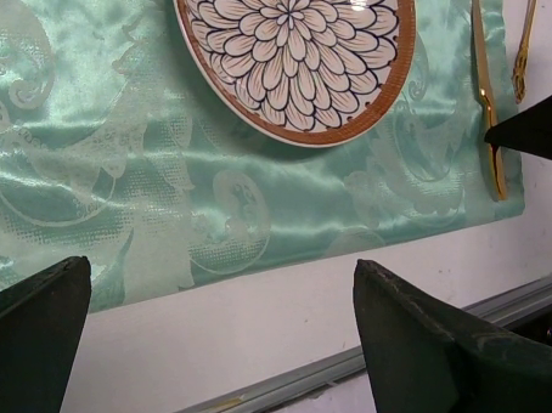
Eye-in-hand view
Let me know the depth of the surface at (129, 43). Reply in plain English.
Answer:
Roughly 307 mm from the viewpoint.
What's the range from the camera to the plate at (282, 23)? Reply in plain English.
Answer:
It's about 359 mm away.
Could you estimate how far the surface at (174, 258) is from the camera? Reply in plain English.
Answer:
I'd estimate 323 mm.
The aluminium rail at (258, 400) — depth? Reply in plain English.
Answer:
The depth is 367 mm.
Which of the two, the surface at (170, 361) or the surface at (356, 255), is further from the camera? Reply in plain English.
Answer:
Probably the surface at (356, 255).
Which is farther away in this picture, the surface at (287, 279) or the surface at (85, 123)? Reply in plain English.
Answer:
The surface at (287, 279) lies farther out.
Distance, the surface at (382, 114) to the plate at (282, 23)? Reply in plain English.
Answer:
Estimated: 103 mm.
How far away does the surface at (382, 114) sit from the point where this was shot? Reply in plain English.
Answer:
Its depth is about 377 mm.
